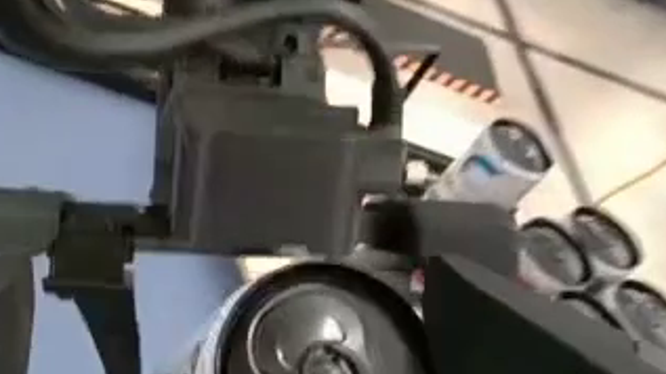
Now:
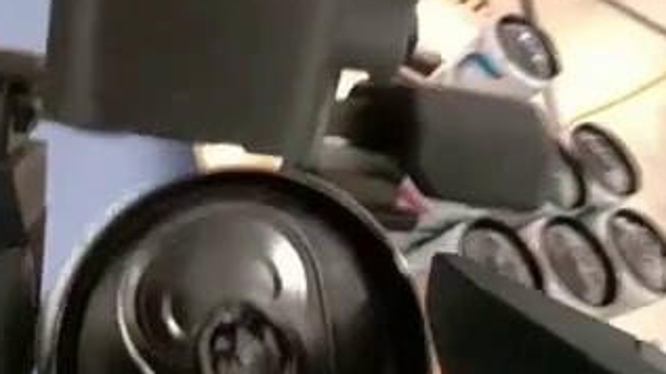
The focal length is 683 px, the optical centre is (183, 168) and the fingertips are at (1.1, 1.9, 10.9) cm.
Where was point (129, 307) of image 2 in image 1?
[255, 352]
